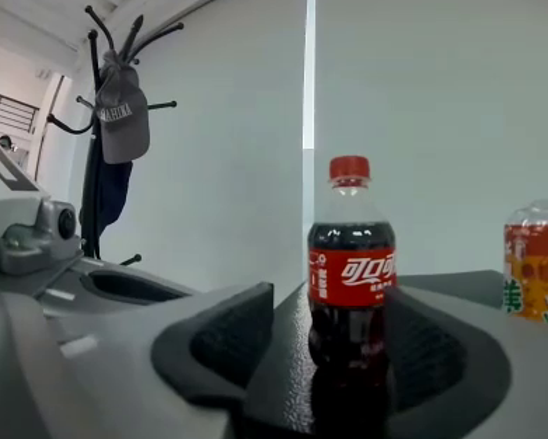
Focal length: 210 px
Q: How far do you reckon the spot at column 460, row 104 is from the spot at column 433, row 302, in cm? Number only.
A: 73.5
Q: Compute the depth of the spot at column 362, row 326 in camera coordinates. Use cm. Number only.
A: 11.8
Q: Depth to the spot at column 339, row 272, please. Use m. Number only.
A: 0.117
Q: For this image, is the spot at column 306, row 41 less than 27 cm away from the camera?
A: no
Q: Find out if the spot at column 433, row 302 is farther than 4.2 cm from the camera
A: yes
